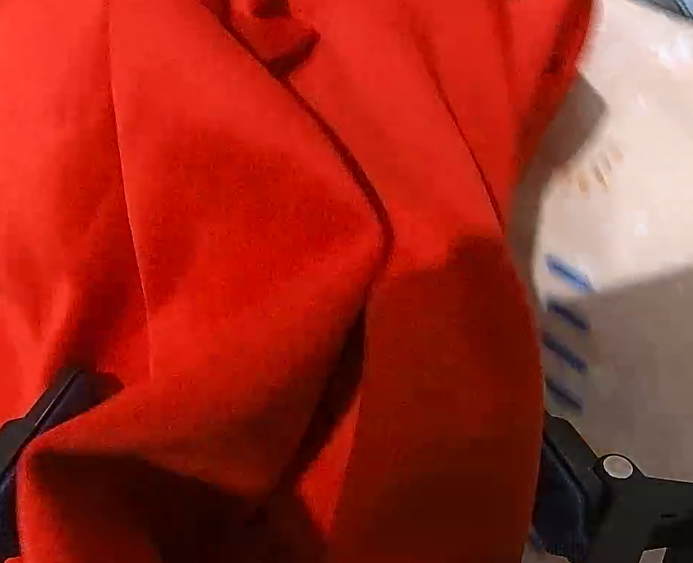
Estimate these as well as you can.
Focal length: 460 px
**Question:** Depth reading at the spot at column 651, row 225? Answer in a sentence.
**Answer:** The spot at column 651, row 225 has a depth from the camera of 101 mm.

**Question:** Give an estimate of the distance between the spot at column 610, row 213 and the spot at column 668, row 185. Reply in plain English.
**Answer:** Straight-line distance, the spot at column 610, row 213 to the spot at column 668, row 185: 19 mm.

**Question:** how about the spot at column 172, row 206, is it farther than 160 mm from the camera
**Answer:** no

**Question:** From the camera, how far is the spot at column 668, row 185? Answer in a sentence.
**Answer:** From the viewpoint of this photo, the spot at column 668, row 185 is 98 mm away.

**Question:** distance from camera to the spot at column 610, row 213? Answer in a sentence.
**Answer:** The spot at column 610, row 213 sits 107 mm from the camera.

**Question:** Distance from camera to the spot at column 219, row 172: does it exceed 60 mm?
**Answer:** yes

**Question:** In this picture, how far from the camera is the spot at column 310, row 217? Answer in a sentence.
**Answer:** The spot at column 310, row 217 has a depth from the camera of 98 mm.

